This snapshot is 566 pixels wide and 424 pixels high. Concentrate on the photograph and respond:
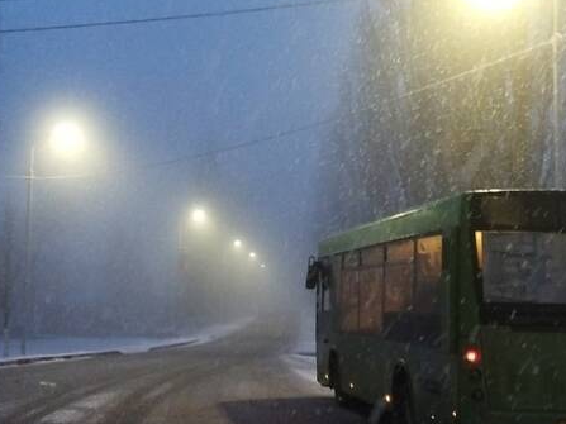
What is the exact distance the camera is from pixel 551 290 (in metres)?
11.6

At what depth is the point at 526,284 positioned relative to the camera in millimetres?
11619

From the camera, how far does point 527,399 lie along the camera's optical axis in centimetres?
1142

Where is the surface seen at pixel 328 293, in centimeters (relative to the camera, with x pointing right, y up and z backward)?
(78, -138, -1933)

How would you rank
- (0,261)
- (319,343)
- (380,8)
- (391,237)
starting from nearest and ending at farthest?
(391,237), (319,343), (380,8), (0,261)

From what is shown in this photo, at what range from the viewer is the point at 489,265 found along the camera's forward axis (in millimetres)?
11605

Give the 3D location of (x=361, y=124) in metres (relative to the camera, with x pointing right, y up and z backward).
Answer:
(2.65, 2.95, -38.15)

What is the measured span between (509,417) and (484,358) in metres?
0.62

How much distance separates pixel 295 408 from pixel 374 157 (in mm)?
19893

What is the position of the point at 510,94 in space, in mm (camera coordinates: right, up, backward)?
(5252, 2717, -26111)

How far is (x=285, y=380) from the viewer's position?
84.9 ft

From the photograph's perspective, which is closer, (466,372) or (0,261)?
(466,372)

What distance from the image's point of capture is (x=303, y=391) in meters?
22.1

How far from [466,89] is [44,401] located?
13073mm

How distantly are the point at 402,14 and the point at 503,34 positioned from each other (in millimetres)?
5919

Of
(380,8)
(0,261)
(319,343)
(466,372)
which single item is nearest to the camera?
(466,372)

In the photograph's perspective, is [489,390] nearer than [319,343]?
Yes

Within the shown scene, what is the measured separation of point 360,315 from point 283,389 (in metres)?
6.60

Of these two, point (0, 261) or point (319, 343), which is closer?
point (319, 343)

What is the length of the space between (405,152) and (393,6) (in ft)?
14.5

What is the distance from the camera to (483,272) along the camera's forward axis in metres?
11.6

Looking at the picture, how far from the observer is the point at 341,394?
18.3 m

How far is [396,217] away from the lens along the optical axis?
1472 centimetres
